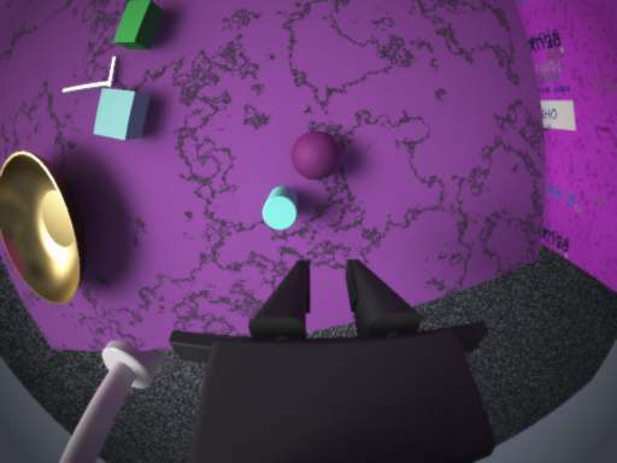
**Question:** Range to the bowl at x=42, y=227?
[1] 22.7 cm
[2] 47.8 cm
[3] 212.6 cm
[4] 100.8 cm
**Answer:** [1] 22.7 cm

**Question:** How far are the block at x=121, y=113 and the point at x=488, y=353 from each other?
[1] 95.2 cm
[2] 444.2 cm
[3] 44.1 cm
[4] 205.7 cm
**Answer:** [4] 205.7 cm

**Question:** How far is the cylinder at x=281, y=207 from where the picture was taken?
[1] 67.2 cm
[2] 125.8 cm
[3] 19.2 cm
[4] 35.9 cm
**Answer:** [3] 19.2 cm

**Question:** Could you check if the ball at x=316, y=154 is closer to the camera than 9 cm?
[1] No
[2] Yes
**Answer:** [1] No

**Question:** I need to know if the block at x=121, y=113 is closer than 10 cm to the camera.
[1] Yes
[2] No
**Answer:** [2] No

**Question:** Has the hex key at x=97, y=83 got more than 40 cm of space between it and the camera?
[1] No
[2] Yes
**Answer:** [1] No

